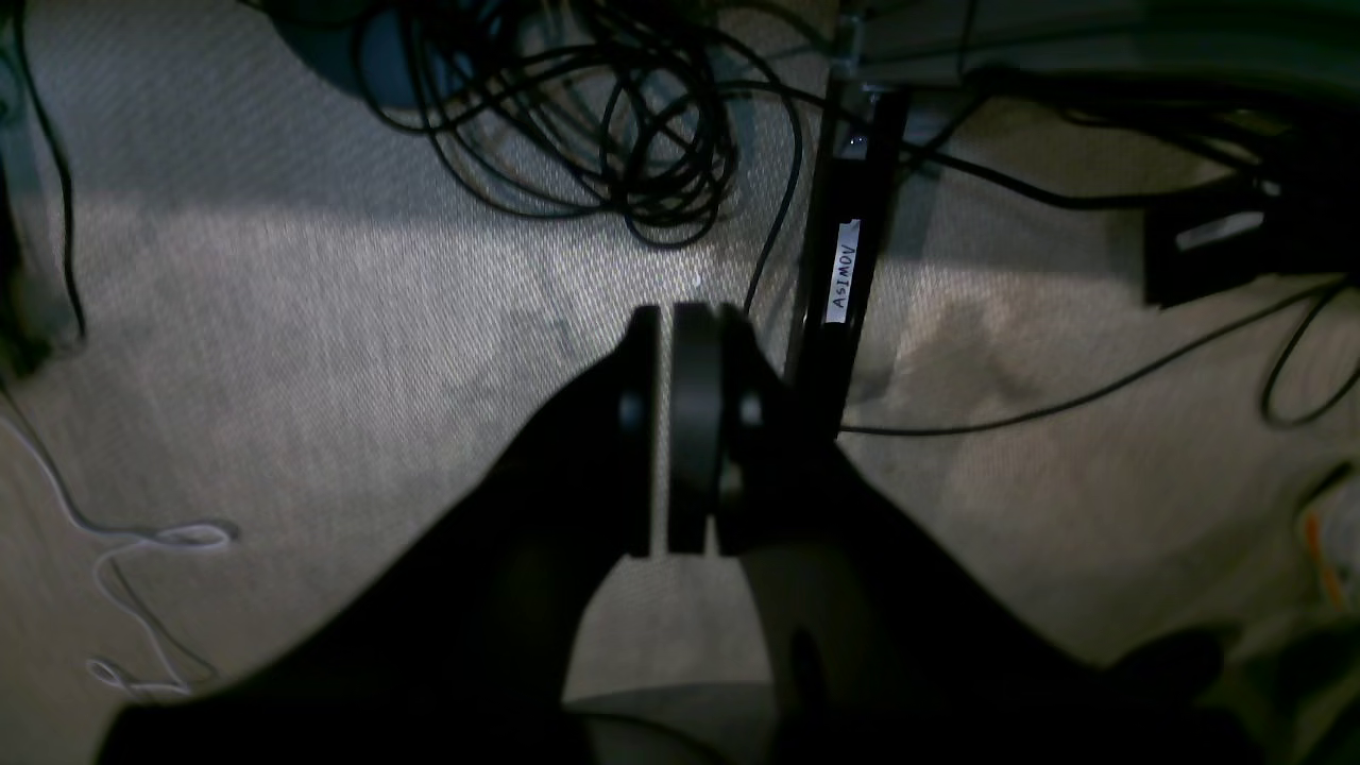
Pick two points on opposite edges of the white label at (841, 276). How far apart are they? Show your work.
Real size ≈ 10.7 cm
Edge pixels: (834, 322), (850, 222)
Size in pixels = sqrt((850 - 834)^2 + (322 - 222)^2) = 101 px
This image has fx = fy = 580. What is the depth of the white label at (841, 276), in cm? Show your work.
Distance from the camera = focal length * real size / size in pixels = 580 * 10.7 / 101 = 61.4 cm
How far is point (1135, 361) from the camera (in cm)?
74.7
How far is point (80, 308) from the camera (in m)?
0.721
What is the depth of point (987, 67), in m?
0.298
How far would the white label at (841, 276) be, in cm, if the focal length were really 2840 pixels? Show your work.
Distance from the camera = focal length * real size / size in pixels = 2840 * 10.7 / 101 = 300.9 cm
